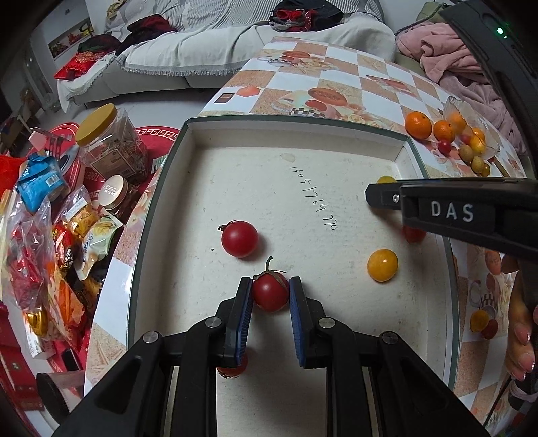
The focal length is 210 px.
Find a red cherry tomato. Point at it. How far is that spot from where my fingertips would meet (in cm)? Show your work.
Where the fingertips would meet: pixel (270, 283), depth ≈ 13.1 cm
Red cherry tomato: pixel (239, 235), depth ≈ 12.2 cm
Ahead = object depth − fingertip depth = 12.2 − 13.1 = -0.9 cm
Right of the fingertips ≈ -1.8 cm
Down from the fingertips ≈ -3.1 cm
Distance = √(ahead² + right² + down²) = √((-0.9)² + (-1.8)² + (-3.1)²) = 3.7 cm
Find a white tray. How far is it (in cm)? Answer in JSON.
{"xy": [230, 167], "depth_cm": 16.9}
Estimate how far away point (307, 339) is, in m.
0.069
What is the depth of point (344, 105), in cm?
21.9
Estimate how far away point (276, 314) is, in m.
0.122
